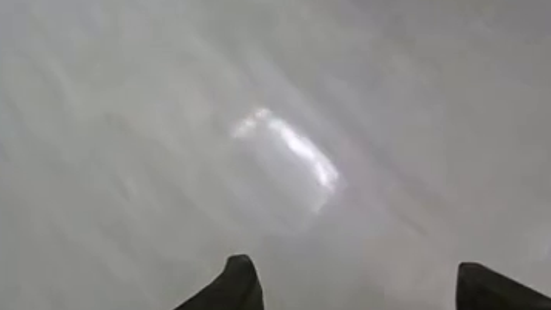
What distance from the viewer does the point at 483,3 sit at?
0.178m

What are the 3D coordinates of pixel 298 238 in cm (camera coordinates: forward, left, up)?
(15.8, -0.8, -2.7)

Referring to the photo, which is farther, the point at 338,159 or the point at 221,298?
the point at 338,159

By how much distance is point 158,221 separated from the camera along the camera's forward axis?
0.158 m

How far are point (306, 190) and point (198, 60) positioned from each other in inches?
2.23

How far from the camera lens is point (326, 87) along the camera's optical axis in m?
0.170

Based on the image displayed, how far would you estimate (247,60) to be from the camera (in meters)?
0.172

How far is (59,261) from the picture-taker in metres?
0.155

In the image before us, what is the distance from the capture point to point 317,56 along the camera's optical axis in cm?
17.3

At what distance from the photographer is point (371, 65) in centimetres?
17.2

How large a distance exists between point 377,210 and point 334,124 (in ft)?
0.106

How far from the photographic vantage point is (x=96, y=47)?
17.2cm

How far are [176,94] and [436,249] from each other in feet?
0.325

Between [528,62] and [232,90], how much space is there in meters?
0.105

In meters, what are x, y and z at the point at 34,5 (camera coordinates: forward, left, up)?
(0.175, 0.079, 0.049)

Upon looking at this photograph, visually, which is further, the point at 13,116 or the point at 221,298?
the point at 13,116

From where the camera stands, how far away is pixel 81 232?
157 mm

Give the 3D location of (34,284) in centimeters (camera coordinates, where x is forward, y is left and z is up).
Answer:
(15.3, 7.2, -3.9)

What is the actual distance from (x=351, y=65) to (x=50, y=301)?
12.2 centimetres

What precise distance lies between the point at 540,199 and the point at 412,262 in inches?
1.98

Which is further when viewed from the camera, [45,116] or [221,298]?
[45,116]
